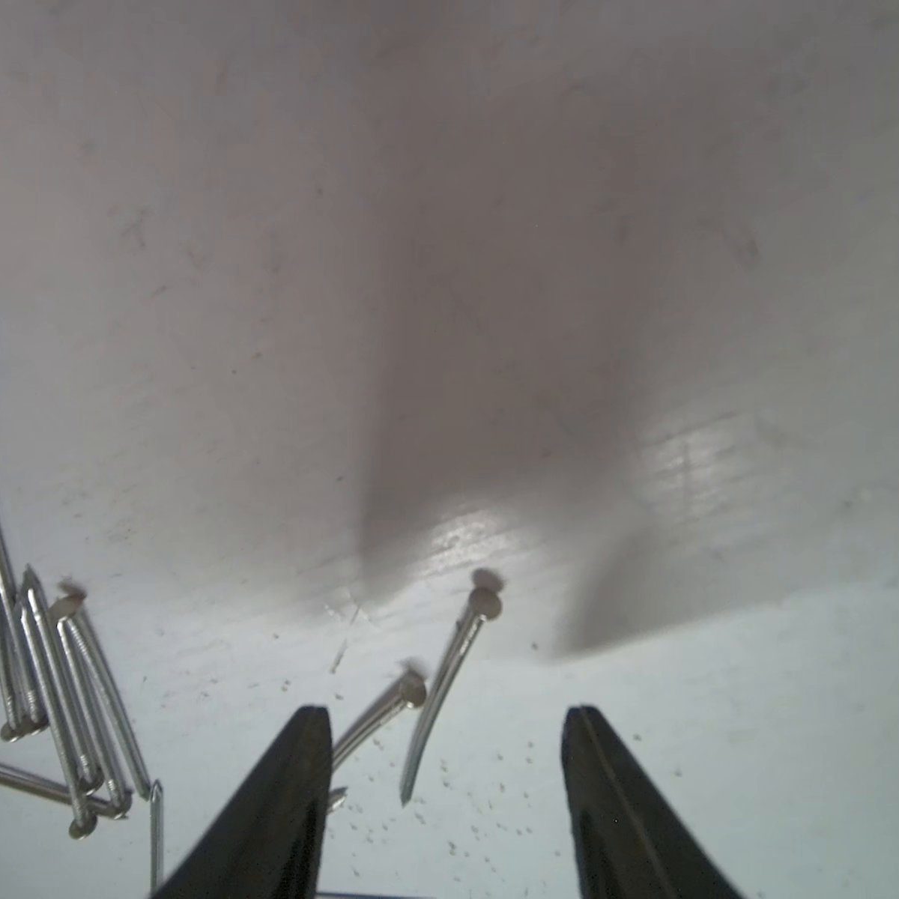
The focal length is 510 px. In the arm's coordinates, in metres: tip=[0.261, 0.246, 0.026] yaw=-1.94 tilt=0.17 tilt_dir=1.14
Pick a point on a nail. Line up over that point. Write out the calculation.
Nail: at (485, 607)
Where the gripper would land: (460, 655)
Gap right in the image ~ 0.004 m
Gap up in the image ~ 0.014 m
Image right, in the arm's axes = (cos(yaw), sin(yaw)) = (cos(-1.94), sin(-1.94)) = (-0.361, -0.933)
Image up, in the arm's axes = (-sin(yaw), cos(yaw)) = (0.933, -0.361)
Move = gap right * image right + gap up * image up = 0.004 * (-0.361, -0.933) + 0.014 * (0.933, -0.361) = (0.012, -0.009) m
Target = tip + move = (0.261, 0.246) + (0.012, -0.009) = (0.273, 0.237) m
Length of the move = sqrt(0.012**2 + (-0.009)**2) = 0.015 m
Lined up before moving (within 0.02 m)? 0.015 < 0.02, so yes
